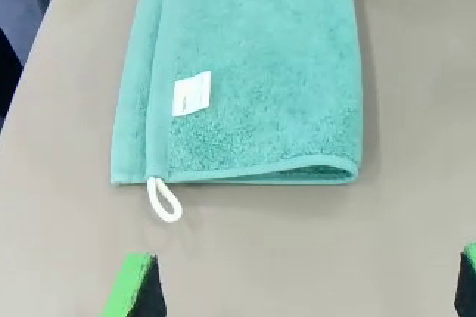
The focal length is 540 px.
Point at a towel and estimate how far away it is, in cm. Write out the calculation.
Location: (243, 46)
Edge pixels: (126, 53), (356, 25)
Apparent span = √((356 − 126)² + (53 − 25)²) = 232 px
Real span ≈ 18.6 cm
Depth = focal length × real span ÷ apparent span = 540 × 18.6 ÷ 232 = 43.3 cm
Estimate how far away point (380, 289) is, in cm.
32.6
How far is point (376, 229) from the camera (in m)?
0.347
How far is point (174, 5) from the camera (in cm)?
43.6
